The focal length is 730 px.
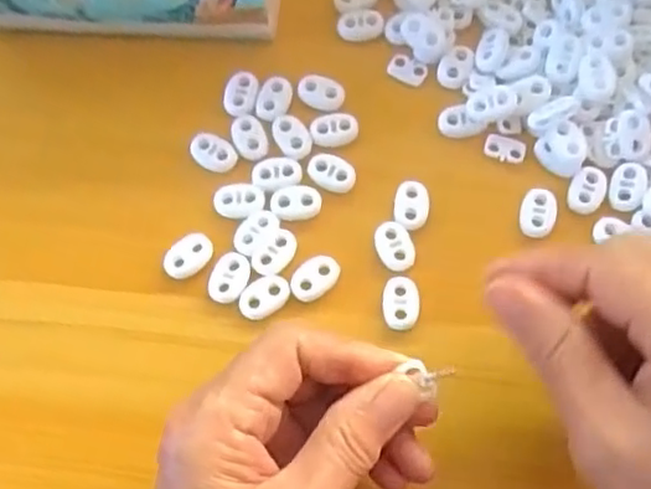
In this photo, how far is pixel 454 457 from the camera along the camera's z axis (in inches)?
11.66

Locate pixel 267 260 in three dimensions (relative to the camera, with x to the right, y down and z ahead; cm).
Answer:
(-2.5, 0.7, 32.0)

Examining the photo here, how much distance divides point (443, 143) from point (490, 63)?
0.04 metres

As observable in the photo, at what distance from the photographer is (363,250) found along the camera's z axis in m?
0.32

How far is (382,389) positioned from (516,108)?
0.507ft

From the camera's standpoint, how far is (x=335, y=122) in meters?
0.34

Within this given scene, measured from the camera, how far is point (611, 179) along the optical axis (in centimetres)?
32.8

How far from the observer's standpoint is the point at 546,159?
331mm

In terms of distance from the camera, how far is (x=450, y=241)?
0.32 metres

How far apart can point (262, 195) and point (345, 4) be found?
10.7cm

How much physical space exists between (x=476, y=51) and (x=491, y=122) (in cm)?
3.7

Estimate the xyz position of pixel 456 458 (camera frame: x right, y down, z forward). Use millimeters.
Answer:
(53, 87, 296)

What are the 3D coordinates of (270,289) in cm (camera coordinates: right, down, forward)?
(-2.4, 2.0, 31.7)

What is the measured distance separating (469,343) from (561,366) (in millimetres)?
74

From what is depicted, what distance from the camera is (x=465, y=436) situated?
297mm

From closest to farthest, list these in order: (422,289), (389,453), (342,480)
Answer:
(342,480) → (389,453) → (422,289)

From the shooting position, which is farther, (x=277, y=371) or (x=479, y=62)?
(x=479, y=62)

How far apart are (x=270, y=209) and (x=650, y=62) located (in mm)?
187

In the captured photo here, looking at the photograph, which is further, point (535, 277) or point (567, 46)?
point (567, 46)

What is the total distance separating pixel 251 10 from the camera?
0.34 meters

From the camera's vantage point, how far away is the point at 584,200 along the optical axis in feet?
1.07

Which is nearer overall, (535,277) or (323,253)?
(535,277)

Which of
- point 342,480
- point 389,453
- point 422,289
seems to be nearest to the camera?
point 342,480
